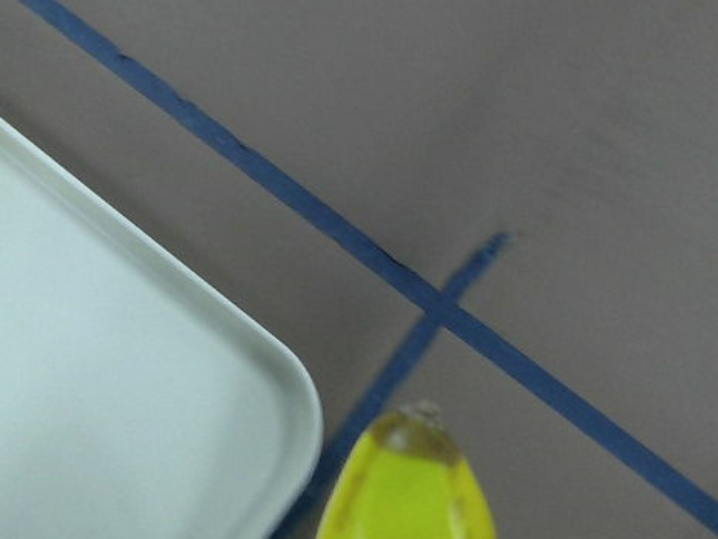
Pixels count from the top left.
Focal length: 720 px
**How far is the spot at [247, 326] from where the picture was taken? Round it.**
26 cm

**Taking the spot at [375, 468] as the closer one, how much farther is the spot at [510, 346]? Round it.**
14 cm

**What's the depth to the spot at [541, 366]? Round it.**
27 cm

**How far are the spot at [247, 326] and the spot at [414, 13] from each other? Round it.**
15 cm

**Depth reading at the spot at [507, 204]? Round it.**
29 cm

